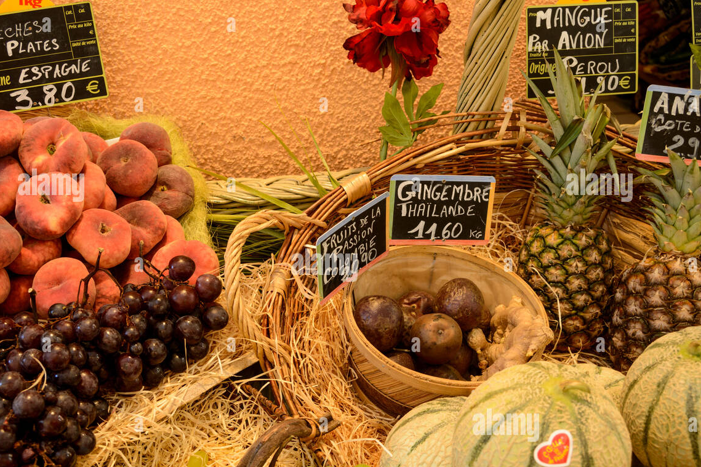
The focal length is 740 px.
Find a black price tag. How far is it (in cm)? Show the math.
Position in the image: (351, 247)
Endpoints: (319, 295), (388, 193)
Size in the image = √((388 - 319)² + (295 - 193)²) = 123 px
Actual size ≈ 10.4 cm
Distance = focal length × actual size / size in the image = 740 × 10.4 / 123 = 62.6 cm
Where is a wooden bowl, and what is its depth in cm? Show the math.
Position in the image: (430, 279)
Endpoints: (356, 391), (478, 257)
Size in the image = √((478 - 356)² + (391 - 257)²) = 181 px
Actual size ≈ 17.2 cm
Distance = focal length × actual size / size in the image = 740 × 17.2 / 181 = 70.3 cm
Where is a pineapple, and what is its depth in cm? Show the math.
Position in the image: (570, 217)
Endpoints: (556, 51), (570, 349)
Size in the image = √((570 - 556)² + (349 - 51)²) = 298 px
Actual size ≈ 28.4 cm
Distance = focal length × actual size / size in the image = 740 × 28.4 / 298 = 70.5 cm
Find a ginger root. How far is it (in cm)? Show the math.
Position in the image: (509, 338)
Endpoints: (477, 359), (539, 317)
Size in the image = √((539 - 477)² + (359 - 317)²) = 75 px
Actual size ≈ 6.4 cm
Distance = focal length × actual size / size in the image = 740 × 6.4 / 75 = 63.1 cm
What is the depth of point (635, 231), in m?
0.746
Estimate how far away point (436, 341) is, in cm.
64.1
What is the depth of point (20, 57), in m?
0.744
